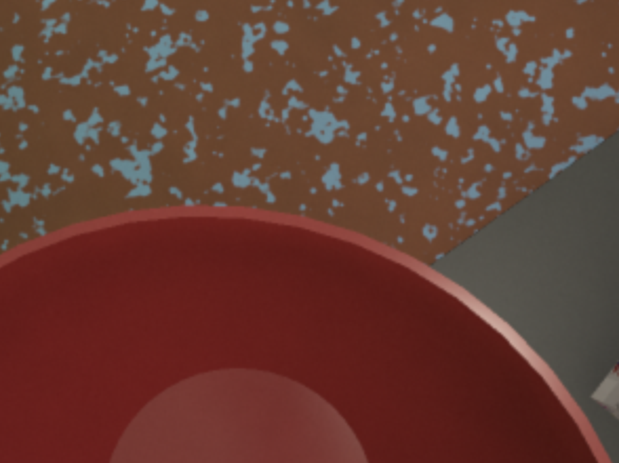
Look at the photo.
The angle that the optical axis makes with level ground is 86 degrees.
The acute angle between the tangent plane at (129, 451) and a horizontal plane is 0 degrees.
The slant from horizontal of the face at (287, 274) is 60 degrees.
